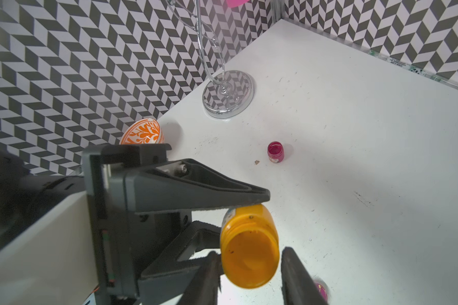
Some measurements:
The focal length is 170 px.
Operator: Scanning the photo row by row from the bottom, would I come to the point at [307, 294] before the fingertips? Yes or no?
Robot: Yes.
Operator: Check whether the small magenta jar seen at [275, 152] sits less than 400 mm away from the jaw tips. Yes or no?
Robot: Yes.
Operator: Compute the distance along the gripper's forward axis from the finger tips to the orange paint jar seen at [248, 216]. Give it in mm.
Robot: Around 8 mm forward.
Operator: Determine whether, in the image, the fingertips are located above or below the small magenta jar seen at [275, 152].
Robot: In the image, the fingertips are below the small magenta jar seen at [275, 152].
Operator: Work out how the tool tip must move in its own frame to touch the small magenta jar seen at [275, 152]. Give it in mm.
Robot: It's 67 mm right, 58 mm down and 266 mm forward in the gripper's frame.
